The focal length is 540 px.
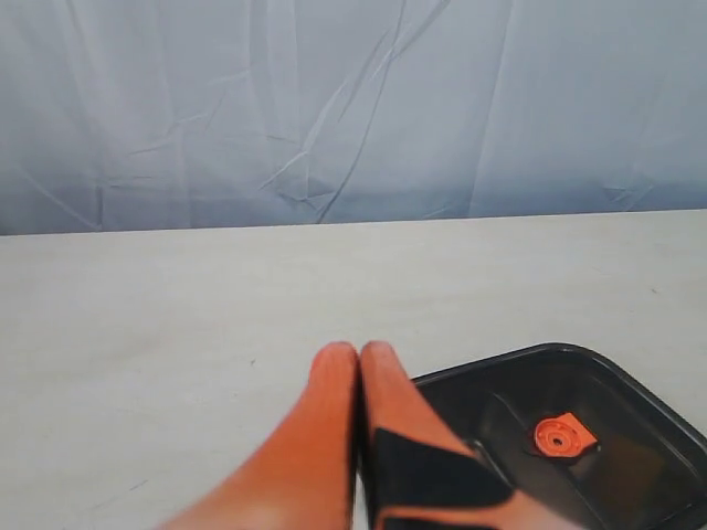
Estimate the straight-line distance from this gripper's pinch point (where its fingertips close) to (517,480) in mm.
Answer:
338

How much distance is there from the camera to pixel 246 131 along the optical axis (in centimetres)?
67.2

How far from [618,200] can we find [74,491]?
0.790 metres

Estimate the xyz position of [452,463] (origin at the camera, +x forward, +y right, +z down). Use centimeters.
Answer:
(7.2, 1.3, 2.9)

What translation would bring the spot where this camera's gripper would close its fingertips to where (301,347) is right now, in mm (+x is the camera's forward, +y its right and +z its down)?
(385, -49, 67)

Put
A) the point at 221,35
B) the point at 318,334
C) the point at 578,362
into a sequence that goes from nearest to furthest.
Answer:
the point at 578,362, the point at 318,334, the point at 221,35

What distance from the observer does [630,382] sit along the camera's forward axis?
40.8cm

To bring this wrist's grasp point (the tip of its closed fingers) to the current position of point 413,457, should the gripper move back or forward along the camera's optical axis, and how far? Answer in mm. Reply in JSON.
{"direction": "back", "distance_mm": 46}

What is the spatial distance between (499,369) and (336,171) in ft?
1.246

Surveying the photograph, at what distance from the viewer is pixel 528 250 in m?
0.687

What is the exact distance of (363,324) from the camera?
54.0cm

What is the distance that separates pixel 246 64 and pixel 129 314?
306 mm

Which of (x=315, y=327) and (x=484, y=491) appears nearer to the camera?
(x=484, y=491)

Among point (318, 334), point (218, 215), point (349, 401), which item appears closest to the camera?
point (349, 401)

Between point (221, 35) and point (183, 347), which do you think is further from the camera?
point (221, 35)

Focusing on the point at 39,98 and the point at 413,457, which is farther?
the point at 39,98

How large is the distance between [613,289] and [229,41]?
51.8 centimetres

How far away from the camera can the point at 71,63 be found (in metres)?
0.596

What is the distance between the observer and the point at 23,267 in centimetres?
57.1

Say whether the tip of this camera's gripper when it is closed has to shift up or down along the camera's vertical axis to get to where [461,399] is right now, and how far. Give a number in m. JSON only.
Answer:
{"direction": "down", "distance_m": 0.087}

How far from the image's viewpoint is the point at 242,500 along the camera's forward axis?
2.50 inches

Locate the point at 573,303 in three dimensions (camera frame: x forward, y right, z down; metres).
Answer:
(0.598, 0.243, 0.068)

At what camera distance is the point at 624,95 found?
2.406 feet

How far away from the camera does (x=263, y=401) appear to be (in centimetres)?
44.8

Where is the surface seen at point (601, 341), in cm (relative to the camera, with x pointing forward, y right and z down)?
(54.7, 25.0, 10.1)

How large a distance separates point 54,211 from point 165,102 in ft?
0.697
